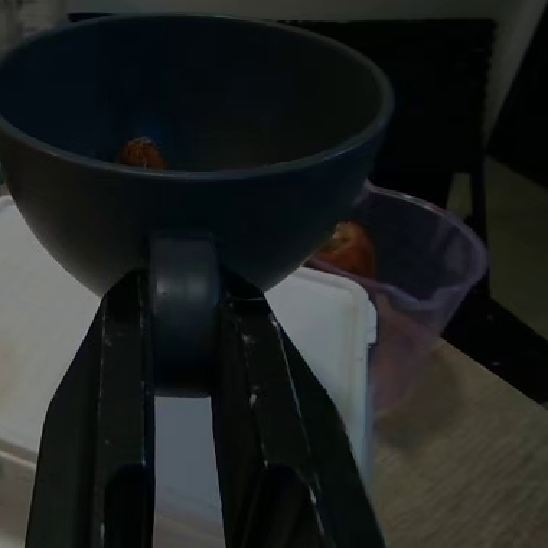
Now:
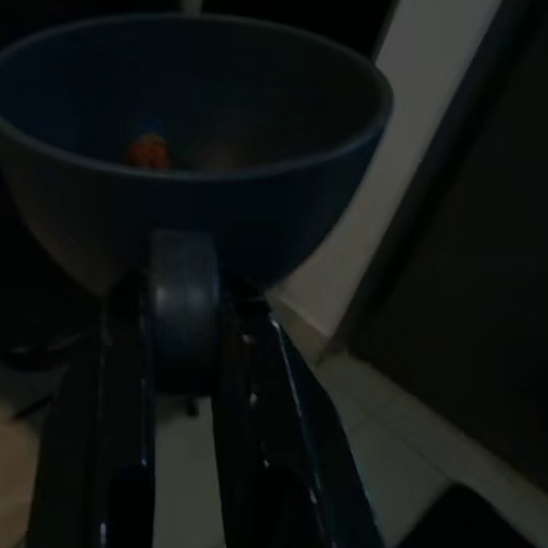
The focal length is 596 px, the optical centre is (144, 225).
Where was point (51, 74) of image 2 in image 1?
moved
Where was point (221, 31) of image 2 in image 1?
moved
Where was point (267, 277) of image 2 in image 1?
on the gripper
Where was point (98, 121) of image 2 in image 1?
moved
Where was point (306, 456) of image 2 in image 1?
on the gripper
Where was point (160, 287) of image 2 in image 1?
on the gripper
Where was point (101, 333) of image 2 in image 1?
on the gripper
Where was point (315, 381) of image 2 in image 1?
on the gripper
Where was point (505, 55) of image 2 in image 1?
out of view
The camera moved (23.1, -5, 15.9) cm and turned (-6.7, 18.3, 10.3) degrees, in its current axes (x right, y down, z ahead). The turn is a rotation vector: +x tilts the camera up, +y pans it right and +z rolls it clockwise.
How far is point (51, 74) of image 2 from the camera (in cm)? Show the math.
Match in image 1: it moved, so can't triangulate
Estimated depth ≈ 17.6 cm
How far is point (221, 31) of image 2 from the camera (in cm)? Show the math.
Match in image 1: it moved, so can't triangulate
Estimated depth ≈ 18.4 cm
